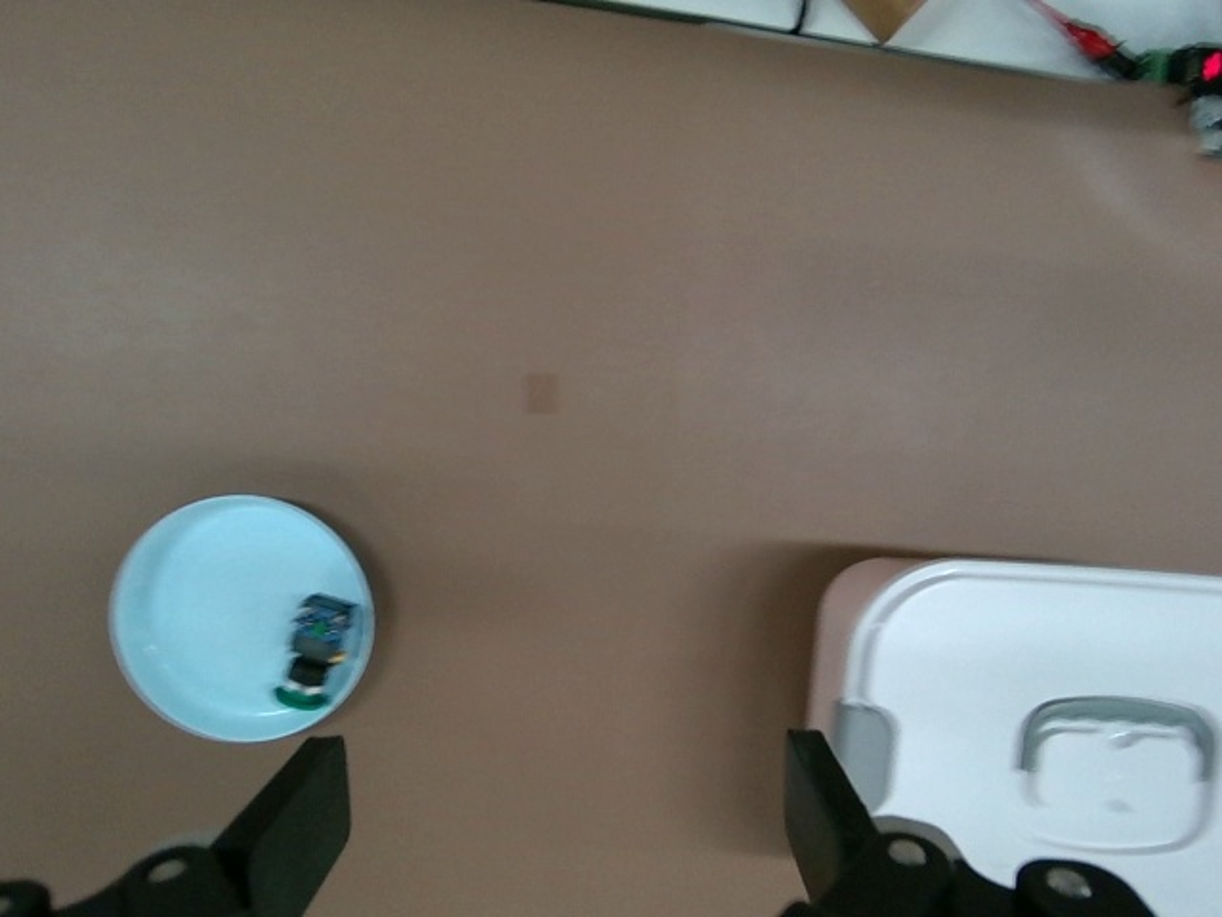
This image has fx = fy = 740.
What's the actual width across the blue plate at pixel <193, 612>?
about 19.1 cm
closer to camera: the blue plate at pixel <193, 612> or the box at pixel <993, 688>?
the box
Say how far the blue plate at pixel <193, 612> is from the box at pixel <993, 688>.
about 55.0 cm
